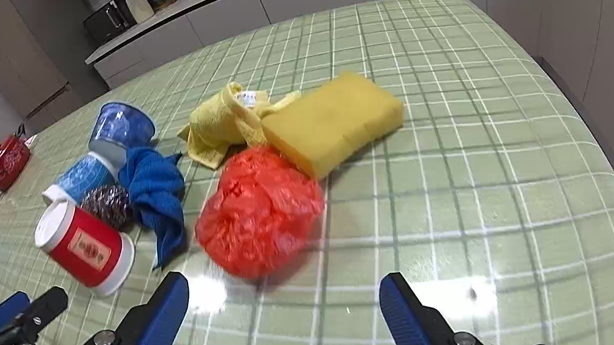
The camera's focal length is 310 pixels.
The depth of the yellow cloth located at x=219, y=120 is 25.2 cm.
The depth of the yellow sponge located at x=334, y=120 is 22.2 cm.
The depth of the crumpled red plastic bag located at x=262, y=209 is 17.8 cm.
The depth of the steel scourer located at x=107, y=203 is 26.3 cm.
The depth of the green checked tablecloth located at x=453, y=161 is 20.3 cm.
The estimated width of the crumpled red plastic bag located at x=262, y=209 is 7.1 cm.
